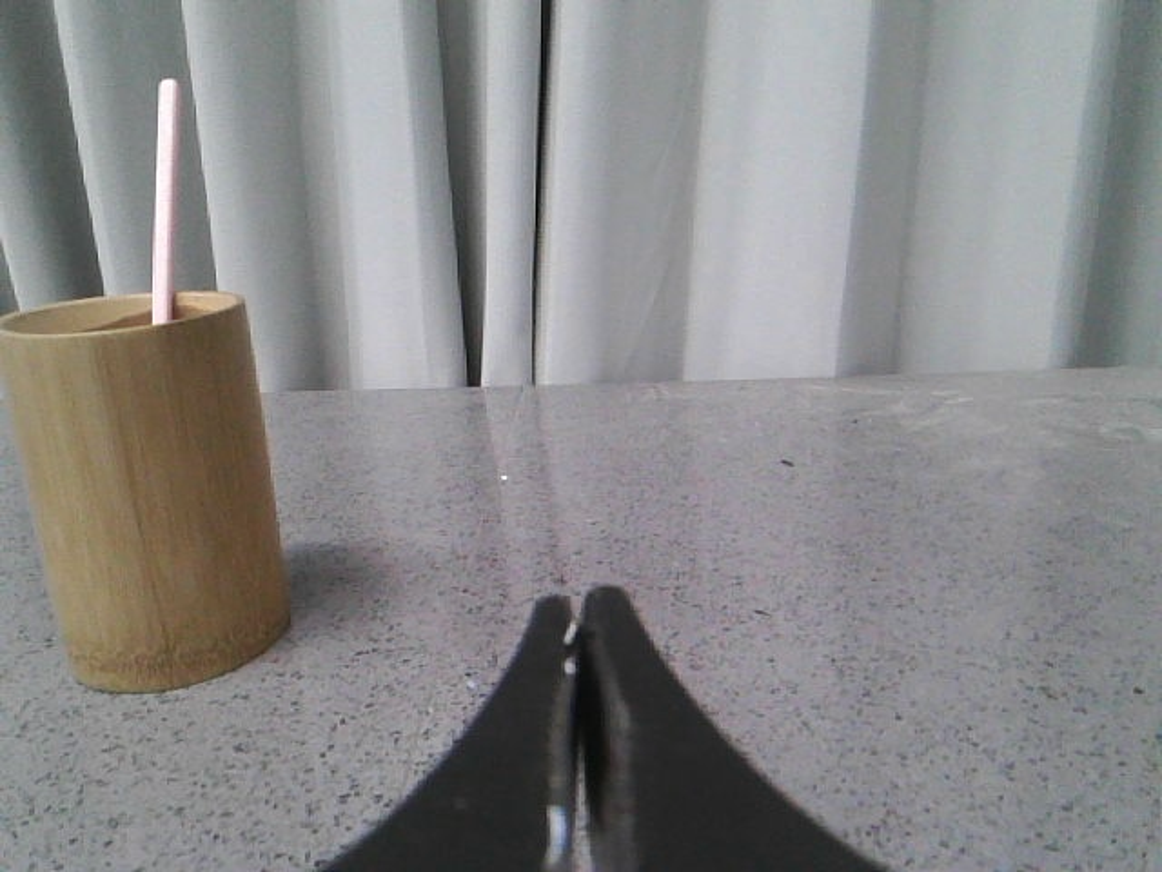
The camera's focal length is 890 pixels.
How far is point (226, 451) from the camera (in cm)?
30.7
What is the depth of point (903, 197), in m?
0.67
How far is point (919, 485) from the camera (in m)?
0.47
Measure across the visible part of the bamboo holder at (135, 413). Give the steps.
Physical span ≈ 14.9 cm
Edges: (116, 296), (178, 685)
Span in pixels = sqrt((178 - 116)^2 + (685 - 296)^2) = 394 px
